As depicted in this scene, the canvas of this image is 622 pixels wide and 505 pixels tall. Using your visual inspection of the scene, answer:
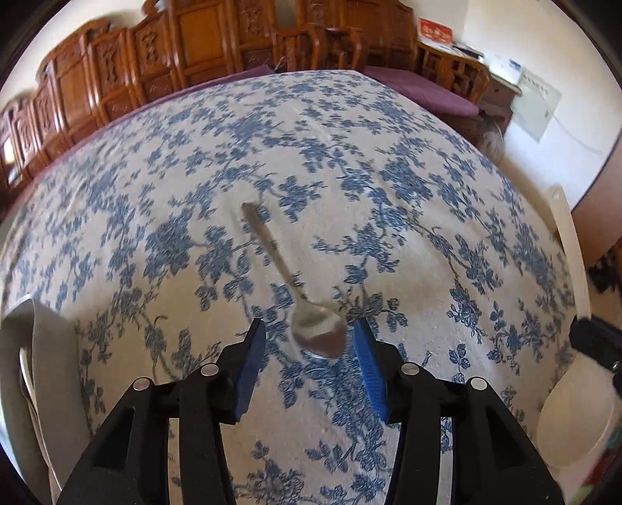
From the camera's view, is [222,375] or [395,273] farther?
[395,273]

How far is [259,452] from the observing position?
103 mm

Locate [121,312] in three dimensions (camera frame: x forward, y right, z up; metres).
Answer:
(0.143, -0.149, -0.038)

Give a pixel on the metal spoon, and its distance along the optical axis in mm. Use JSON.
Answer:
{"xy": [311, 326], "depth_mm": 133}

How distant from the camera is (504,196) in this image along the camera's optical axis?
0.22 metres

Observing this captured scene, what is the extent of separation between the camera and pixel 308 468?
3.91 inches

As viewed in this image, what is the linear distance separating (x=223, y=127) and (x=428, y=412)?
1.189 feet

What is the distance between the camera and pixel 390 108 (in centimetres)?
32.5

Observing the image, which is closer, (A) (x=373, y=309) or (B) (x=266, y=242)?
(A) (x=373, y=309)

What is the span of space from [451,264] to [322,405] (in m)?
0.14

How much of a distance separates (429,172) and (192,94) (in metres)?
0.51

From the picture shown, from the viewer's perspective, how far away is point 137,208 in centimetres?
20.0

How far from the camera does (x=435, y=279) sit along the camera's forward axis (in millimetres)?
162

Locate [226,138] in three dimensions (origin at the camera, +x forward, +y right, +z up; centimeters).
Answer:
(26.1, -10.7, 16.1)

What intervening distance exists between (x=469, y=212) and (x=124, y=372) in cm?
33.3

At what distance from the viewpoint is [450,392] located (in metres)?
0.06

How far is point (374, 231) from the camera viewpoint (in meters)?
0.18

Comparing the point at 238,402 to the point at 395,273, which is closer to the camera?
the point at 238,402
